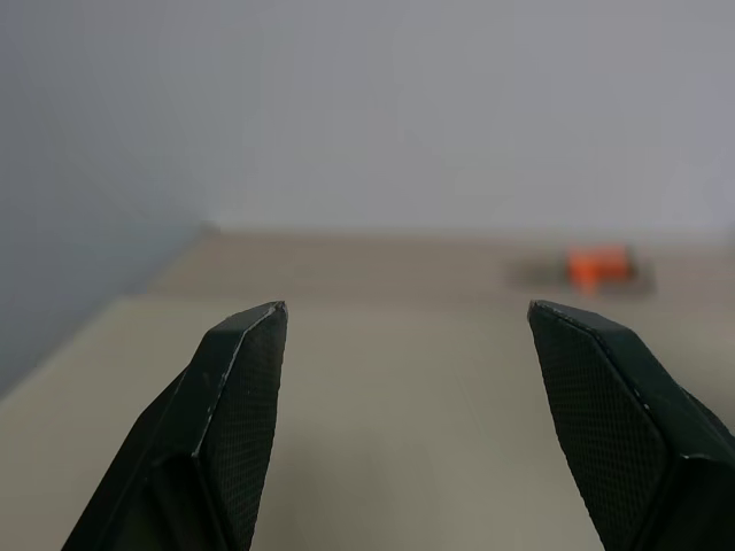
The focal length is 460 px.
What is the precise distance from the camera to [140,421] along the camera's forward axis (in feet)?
0.205

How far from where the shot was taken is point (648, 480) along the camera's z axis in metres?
0.060

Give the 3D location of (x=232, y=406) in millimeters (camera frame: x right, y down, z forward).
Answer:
(-20, 19, 67)

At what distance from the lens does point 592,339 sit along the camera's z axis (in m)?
0.075

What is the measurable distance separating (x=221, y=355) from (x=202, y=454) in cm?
1.7

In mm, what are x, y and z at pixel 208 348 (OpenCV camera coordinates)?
(-26, 11, 72)

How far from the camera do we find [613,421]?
0.067 meters

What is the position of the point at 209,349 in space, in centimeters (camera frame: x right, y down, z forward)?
(-2.5, 1.2, 7.2)

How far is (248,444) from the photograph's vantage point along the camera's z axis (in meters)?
0.073

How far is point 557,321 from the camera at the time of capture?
8.9cm

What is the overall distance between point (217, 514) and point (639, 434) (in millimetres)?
59

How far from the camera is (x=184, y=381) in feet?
0.216

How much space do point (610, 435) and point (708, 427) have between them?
0.043 feet

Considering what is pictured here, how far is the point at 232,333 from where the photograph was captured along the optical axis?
76 millimetres

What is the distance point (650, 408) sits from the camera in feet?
0.202
